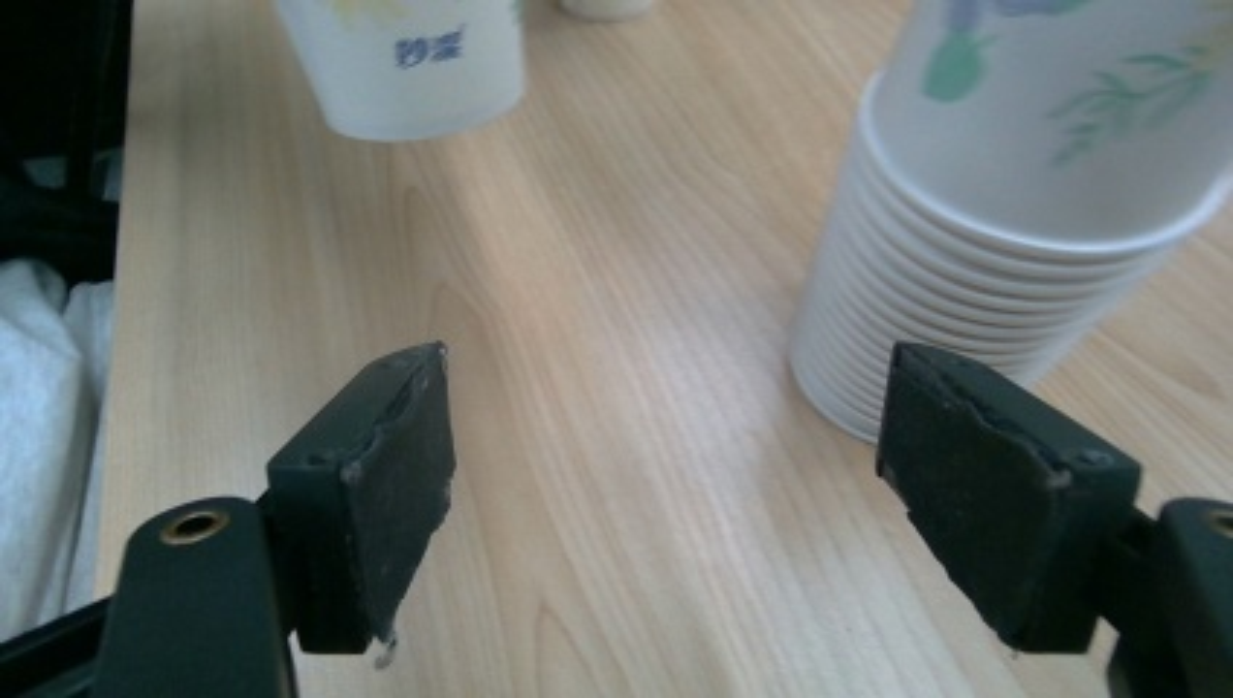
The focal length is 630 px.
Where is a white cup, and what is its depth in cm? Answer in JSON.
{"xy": [414, 62], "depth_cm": 14.4}
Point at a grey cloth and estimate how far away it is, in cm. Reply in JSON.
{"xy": [53, 318], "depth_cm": 25.5}
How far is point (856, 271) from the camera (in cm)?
15.7
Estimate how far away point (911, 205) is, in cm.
12.9
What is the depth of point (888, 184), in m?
0.13
